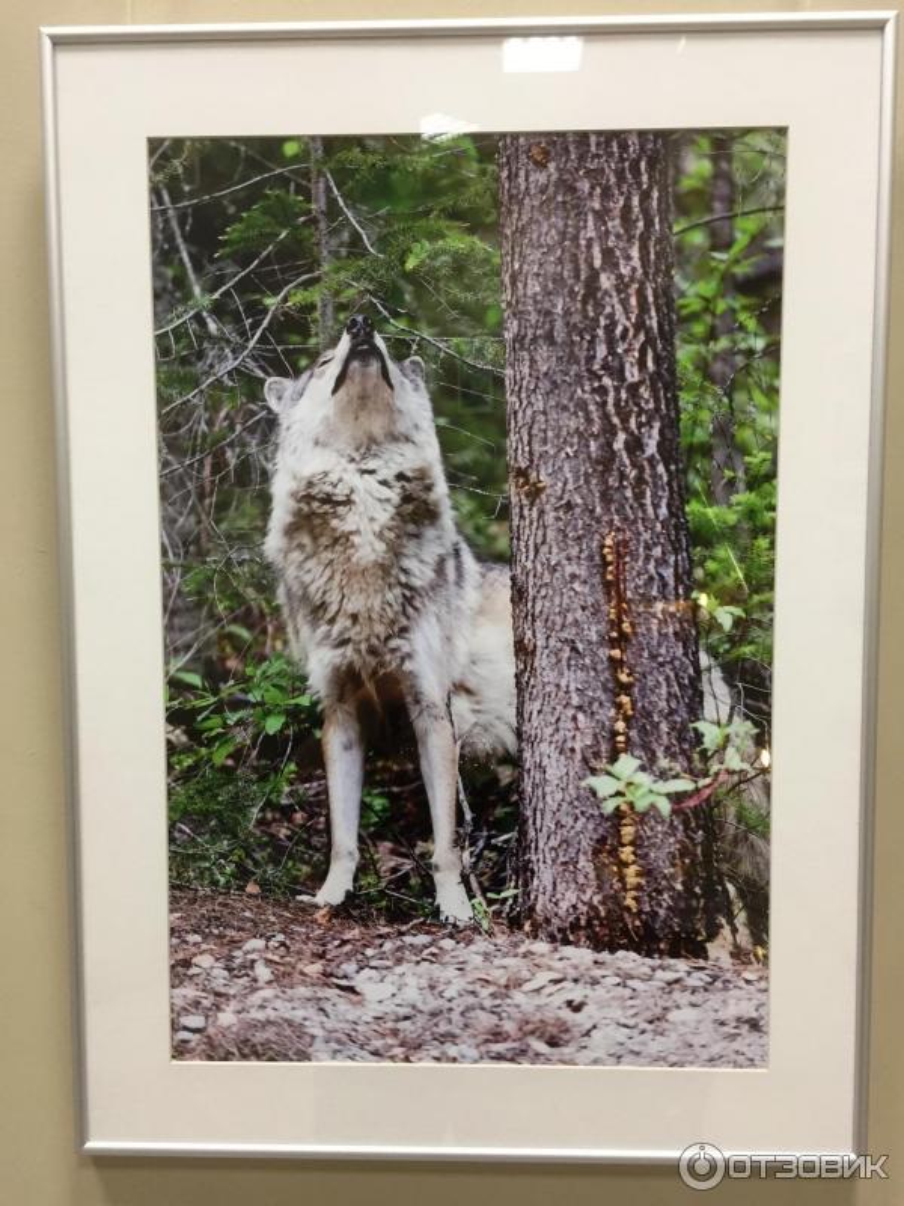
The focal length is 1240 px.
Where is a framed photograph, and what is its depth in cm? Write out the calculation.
Position in the image: (467, 584)
Opposite edges: (467, 1153), (476, 23)
Size in pixels = √((476 - 467)² + (1153 - 23)²) = 1130 px
True size ≈ 70.1 cm
Depth = focal length × true size / size in pixels = 1240 × 70.1 / 1130 = 76.9 cm
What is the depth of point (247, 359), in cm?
75.9
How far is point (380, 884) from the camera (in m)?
0.772
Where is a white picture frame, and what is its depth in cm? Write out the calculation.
Position in the image: (811, 564)
Opposite edges: (467, 21), (476, 1152)
Size in pixels = √((476 - 467)² + (1152 - 21)²) = 1131 px
True size ≈ 69.9 cm
Depth = focal length × true size / size in pixels = 1240 × 69.9 / 1131 = 76.6 cm
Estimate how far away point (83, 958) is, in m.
0.785
